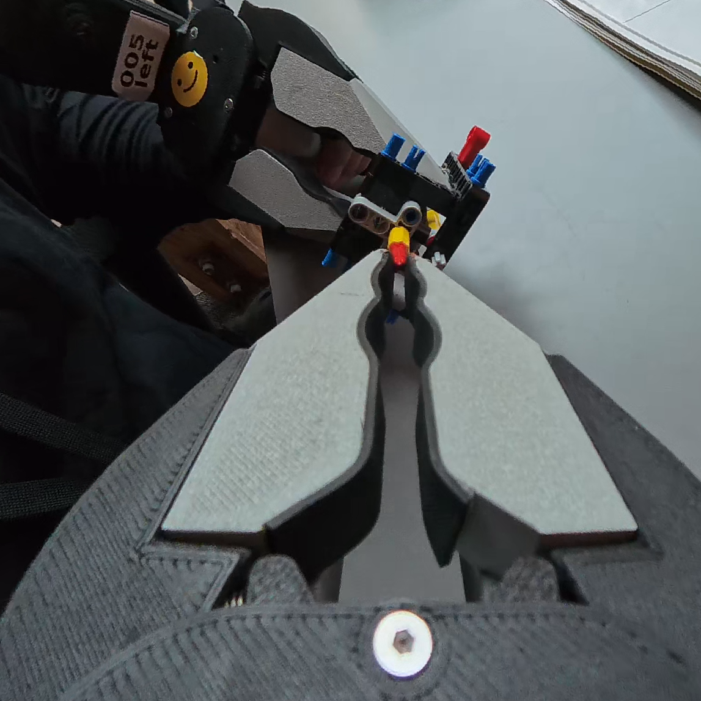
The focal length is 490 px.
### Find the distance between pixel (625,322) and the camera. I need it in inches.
roughly 8.6 inches

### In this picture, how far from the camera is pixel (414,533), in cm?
roughly 23.1 centimetres

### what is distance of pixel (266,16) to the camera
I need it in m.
roughly 0.214 metres

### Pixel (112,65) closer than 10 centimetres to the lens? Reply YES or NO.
NO

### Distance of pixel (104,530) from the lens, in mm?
roughly 70 millimetres

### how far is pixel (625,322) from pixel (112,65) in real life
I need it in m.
roughly 0.259 metres

